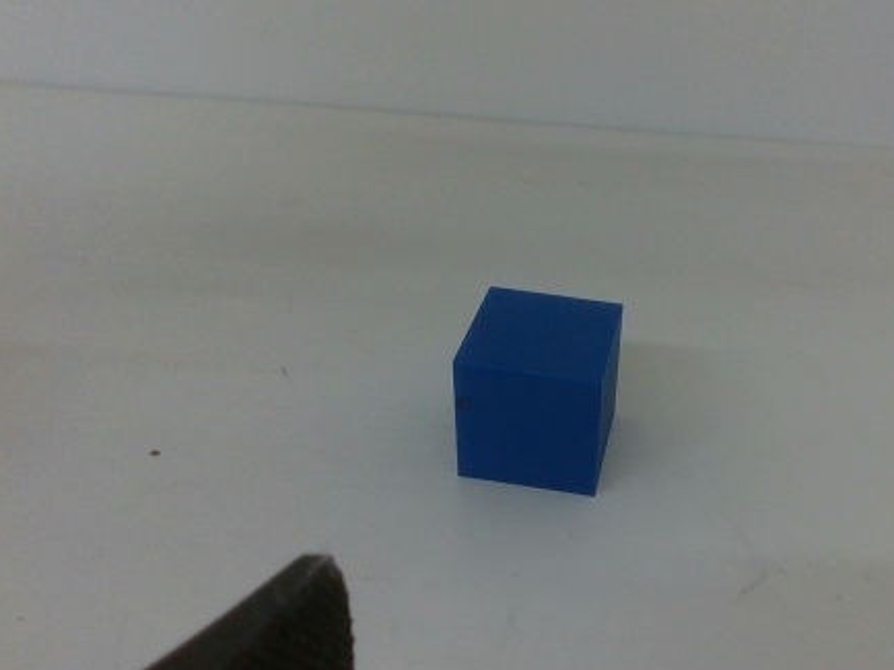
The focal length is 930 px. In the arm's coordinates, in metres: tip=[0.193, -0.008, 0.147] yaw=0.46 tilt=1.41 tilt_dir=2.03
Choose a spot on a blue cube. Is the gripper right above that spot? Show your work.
Blue cube: at (534, 388)
Spot straight below the gripper: below the image
Error right in the image ≈ -0.022 m
Error up in the image ≈ 0.172 m
Image right, in the arm's axes = (cos(yaw), sin(yaw)) = (cos(0.46), sin(0.46)) = (0.896, 0.444)
Image up, in the arm's axes = (-sin(yaw), cos(yaw)) = (-0.444, 0.896)
Move = error right · image right + error up · image up = -0.022 · (0.896, 0.444) + 0.172 · (-0.444, 0.896) = (-0.096, 0.144) m
New position = tip + move = (0.193, -0.008) + (-0.096, 0.144) = (0.097, 0.136) m
Length of the move = √((-0.096)² + 0.144²) = 0.173 m
Lined up (within 0.02 m)? 0.173 ≥ 0.02, so no
